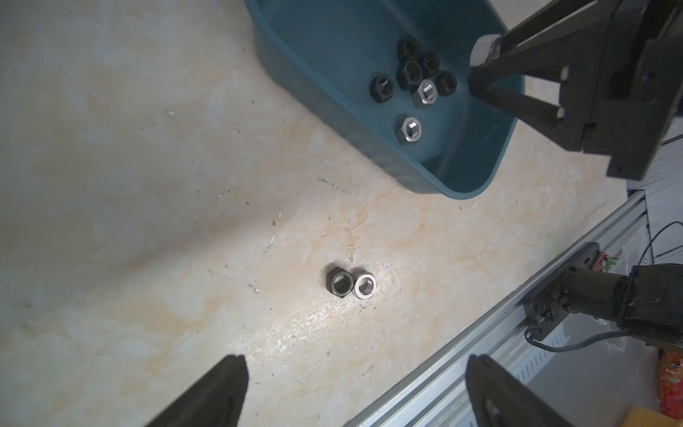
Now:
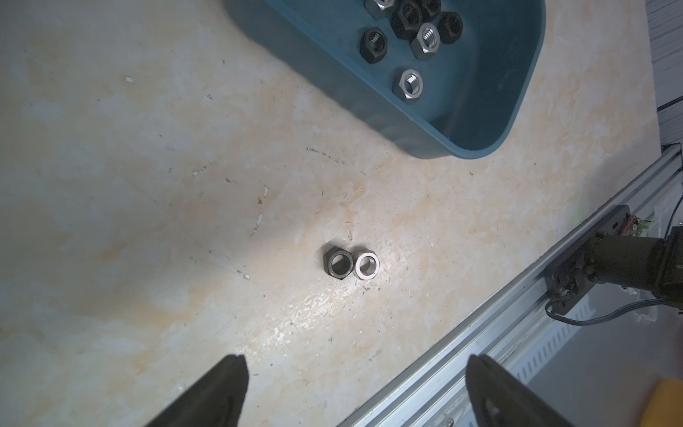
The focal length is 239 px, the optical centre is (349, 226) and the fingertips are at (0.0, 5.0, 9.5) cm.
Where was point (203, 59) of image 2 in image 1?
[235, 99]
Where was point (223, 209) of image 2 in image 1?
[241, 228]
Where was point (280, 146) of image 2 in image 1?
[295, 176]
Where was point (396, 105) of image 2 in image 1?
[395, 149]
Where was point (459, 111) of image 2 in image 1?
[450, 154]
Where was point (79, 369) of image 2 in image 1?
[97, 370]
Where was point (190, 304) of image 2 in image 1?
[203, 313]
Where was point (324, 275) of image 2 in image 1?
[326, 292]
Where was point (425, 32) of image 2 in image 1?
[425, 86]
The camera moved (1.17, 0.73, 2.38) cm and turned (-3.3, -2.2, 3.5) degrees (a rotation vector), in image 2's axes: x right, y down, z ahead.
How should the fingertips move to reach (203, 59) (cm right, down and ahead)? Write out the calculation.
Match in image 1: (235, 99)
Lens distortion: small
With the camera's turn undone = (235, 99) rotated by (3.3, 2.2, -3.5) degrees = (235, 90)
Disparity in x = 235 − 203 = 32 px
Pixels from centre = 235 − 349 = -114 px
Depth = (focal length × move right − pixels from centre × move ahead) ÷ disparity = (239 × 1.17 − (-114) × 2.38) ÷ 32 = (279.63 − (-271.32)) ÷ 32 = 550.95 ÷ 32 = 17.2 cm
Right of the camera ≈ -10.6 cm
Down from the camera ≈ -11.3 cm
From the fingertips = (right, down, depth) − fingertips = (-10.6, -11.3, 17.2) − (0.0, 5.0, 9.5) = (-10.6, -16.3, 7.7) cm
Between the fingers? no
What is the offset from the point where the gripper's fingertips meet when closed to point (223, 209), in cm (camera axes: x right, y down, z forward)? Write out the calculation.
Match in image 1: (241, 228)
Lens distortion: small
With the camera's turn undone = (241, 228) rotated by (3.3, 2.2, -3.5) degrees = (252, 221)
Disparity in x = 252 − 223 = 29 px
Pixels from centre = 252 − 349 = -97 px
Depth = (focal length × move right − pixels from centre × move ahead) ÷ disparity = (239 × 1.17 − (-97) × 2.38) ÷ 29 = (279.63 − (-230.86)) ÷ 29 = 510.49 ÷ 29 = 17.6 cm
Right of the camera = (x − centre x) × depth ÷ focal length = (223 − 349) × 17.6 ÷ 239 = -9.3 cm
Down from the camera = (y − centre y) × depth ÷ focal length = (209 − 226) × 17.6 ÷ 239 = -1.3 cm
From the fingertips = (right, down, depth) − fingertips = (-9.3, -1.3, 17.6) − (0.0, 5.0, 9.5) = (-9.3, -6.3, 8.1) cm
Between the fingers? no
